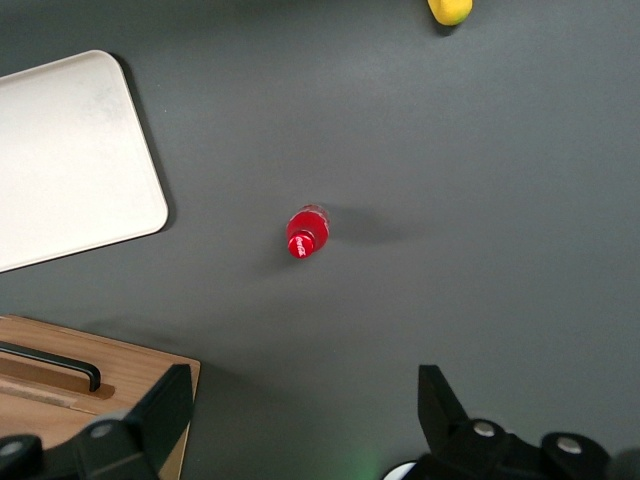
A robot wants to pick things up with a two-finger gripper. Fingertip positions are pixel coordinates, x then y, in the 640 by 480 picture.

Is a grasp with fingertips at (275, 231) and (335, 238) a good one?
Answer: Yes

